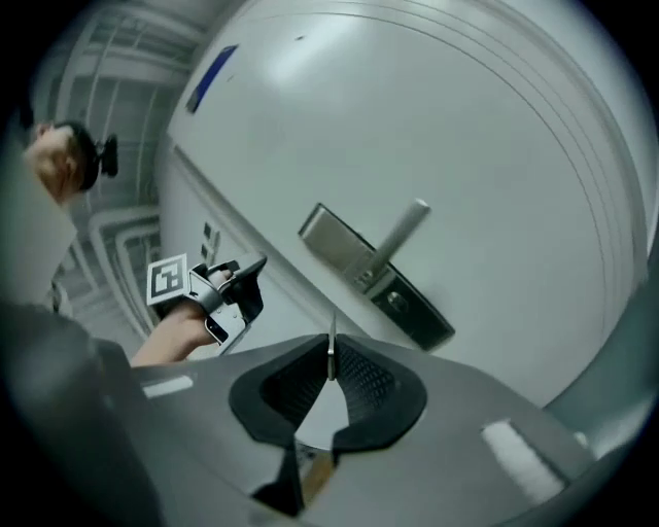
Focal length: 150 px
(1) Can you tell me whether pixel (315, 170) or pixel (453, 231) is closer to the camera?
Solution: Pixel (453, 231).
(2) Estimate the distance from the camera to pixel (446, 355). Answer in centimetres. No need to be exact.
Solution: 25cm.
(3) Give me the depth of pixel (202, 336). Answer in centimetres. No need to be exact.
Solution: 16cm.
(4) Tell me the distance from the camera to pixel (390, 118). Answer in centimetres. No need to be exact.
Solution: 18cm.
(5) From this vantage point, how far off is pixel (440, 184)? Answer in centimetres. No need to be exact.
Solution: 19cm.
(6) Where along the depth axis is pixel (434, 249), counting from the camera? Answer in centimetres. No need to be exact.
Solution: 21cm.
(7) Judging from the image, how far is pixel (453, 231) from pixel (315, 170)? Answer in centimetres. No need to be exact.
Solution: 24cm.
